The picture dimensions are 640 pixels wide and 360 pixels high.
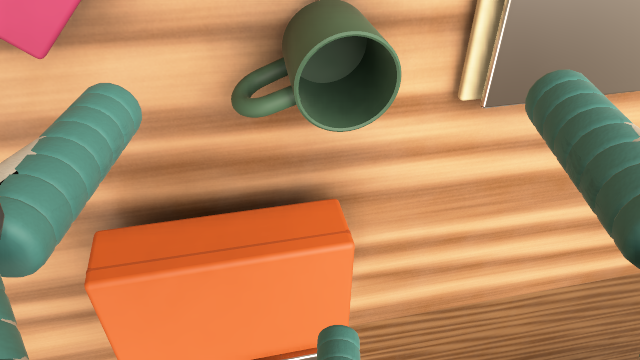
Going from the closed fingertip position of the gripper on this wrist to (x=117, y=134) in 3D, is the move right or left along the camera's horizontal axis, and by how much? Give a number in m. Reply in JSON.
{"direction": "left", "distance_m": 0.045}

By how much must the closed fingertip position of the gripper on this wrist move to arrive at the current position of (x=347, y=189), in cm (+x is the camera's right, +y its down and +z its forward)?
(1.8, 0.3, 26.2)

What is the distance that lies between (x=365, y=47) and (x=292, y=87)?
72 mm

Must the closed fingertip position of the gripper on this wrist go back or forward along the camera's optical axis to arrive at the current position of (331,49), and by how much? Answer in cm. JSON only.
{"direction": "forward", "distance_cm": 17.7}

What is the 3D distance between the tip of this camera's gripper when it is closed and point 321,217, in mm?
212

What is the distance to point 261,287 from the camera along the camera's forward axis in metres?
0.328

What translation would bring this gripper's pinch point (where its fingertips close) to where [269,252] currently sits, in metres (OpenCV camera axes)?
(-0.036, 0.042, 0.186)

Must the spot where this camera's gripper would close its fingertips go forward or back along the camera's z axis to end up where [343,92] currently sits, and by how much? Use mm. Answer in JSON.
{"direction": "forward", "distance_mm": 180}

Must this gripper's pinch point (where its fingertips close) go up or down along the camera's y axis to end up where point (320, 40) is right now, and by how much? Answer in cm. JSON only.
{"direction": "up", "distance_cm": 7.5}

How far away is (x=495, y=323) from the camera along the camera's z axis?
2126 mm

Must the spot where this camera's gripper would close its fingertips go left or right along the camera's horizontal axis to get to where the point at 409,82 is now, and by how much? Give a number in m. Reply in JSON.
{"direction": "right", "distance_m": 0.059}

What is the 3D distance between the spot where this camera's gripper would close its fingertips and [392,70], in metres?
0.163

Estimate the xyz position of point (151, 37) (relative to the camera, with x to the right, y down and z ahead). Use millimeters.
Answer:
(-98, -83, 285)

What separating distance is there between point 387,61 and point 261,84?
0.250 ft

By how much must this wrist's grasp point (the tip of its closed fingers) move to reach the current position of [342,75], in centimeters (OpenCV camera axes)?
(1.1, -7.3, 19.0)

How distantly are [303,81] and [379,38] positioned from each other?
72 millimetres

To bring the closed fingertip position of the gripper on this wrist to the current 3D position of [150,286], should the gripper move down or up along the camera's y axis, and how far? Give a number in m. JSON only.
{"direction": "down", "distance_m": 0.061}

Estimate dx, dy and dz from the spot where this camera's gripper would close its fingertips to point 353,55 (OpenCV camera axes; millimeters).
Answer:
(18, -84, 183)

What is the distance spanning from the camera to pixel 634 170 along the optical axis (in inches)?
2.97

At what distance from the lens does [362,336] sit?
6.450 ft
